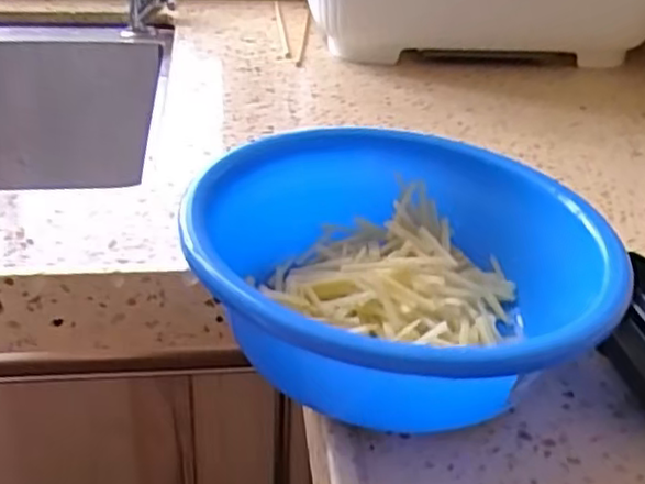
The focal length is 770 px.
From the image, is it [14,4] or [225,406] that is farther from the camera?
[14,4]

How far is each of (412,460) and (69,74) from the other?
0.667 m

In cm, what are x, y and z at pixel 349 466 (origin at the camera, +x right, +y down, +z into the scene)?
(1.1, 8.9, 31.0)

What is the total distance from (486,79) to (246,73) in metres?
0.226

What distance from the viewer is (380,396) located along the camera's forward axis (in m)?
0.307

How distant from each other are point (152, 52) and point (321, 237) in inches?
19.36

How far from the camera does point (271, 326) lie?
27.6cm

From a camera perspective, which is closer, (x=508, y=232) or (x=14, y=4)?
(x=508, y=232)

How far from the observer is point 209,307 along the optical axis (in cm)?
43.1

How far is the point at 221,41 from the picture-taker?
0.787 meters

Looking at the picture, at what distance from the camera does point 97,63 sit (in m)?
0.835

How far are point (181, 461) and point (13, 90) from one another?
0.507 metres

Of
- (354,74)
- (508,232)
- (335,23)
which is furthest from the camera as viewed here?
(335,23)

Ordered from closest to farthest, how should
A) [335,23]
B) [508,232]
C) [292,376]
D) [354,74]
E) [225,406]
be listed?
[292,376] → [508,232] → [225,406] → [354,74] → [335,23]

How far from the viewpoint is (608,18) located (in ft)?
2.375

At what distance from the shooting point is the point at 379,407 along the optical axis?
311mm

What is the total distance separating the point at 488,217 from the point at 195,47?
457mm

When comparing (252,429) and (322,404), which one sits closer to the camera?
(322,404)

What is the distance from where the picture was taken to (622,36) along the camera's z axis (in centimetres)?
74.6

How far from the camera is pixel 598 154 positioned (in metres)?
0.582

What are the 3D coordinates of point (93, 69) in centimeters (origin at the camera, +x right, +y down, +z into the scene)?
(-25.1, -18.9, 83.6)

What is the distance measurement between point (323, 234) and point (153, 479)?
224 millimetres

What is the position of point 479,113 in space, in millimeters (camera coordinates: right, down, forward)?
(135, -110, 652)
